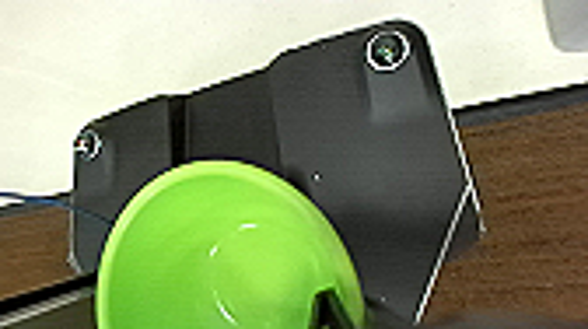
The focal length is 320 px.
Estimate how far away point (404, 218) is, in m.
0.379
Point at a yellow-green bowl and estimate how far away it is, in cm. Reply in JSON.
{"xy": [222, 257], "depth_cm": 17.3}
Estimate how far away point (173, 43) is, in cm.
89.1
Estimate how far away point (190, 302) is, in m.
0.165
